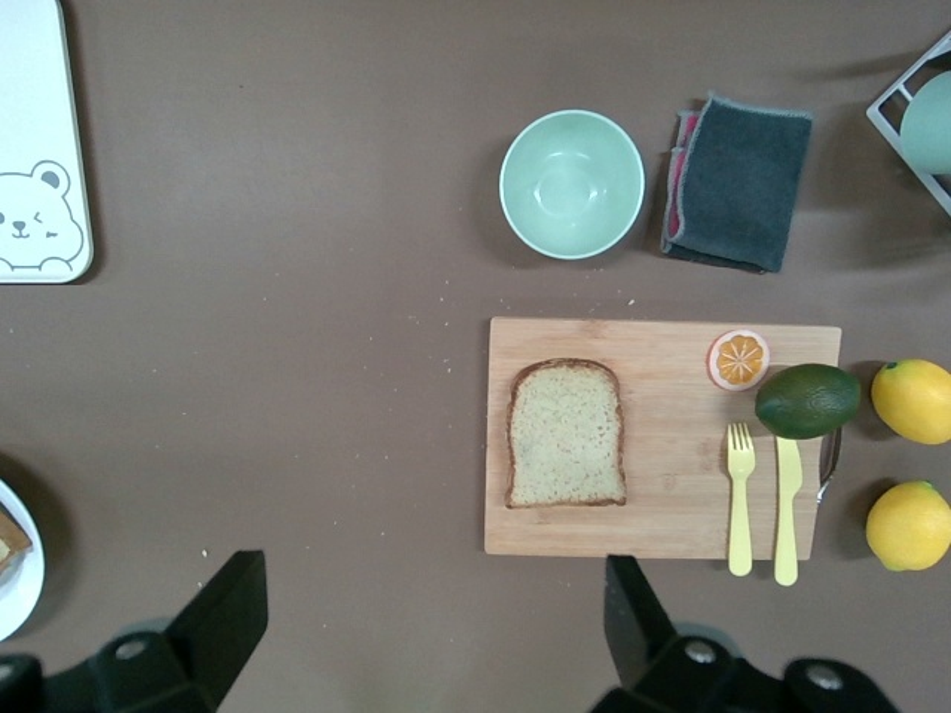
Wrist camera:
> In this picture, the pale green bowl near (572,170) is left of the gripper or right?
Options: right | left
right
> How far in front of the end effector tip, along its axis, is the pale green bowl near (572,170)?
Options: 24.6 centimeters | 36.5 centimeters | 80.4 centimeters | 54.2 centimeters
36.5 centimeters
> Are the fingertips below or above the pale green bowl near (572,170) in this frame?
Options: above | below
below
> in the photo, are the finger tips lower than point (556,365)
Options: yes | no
yes
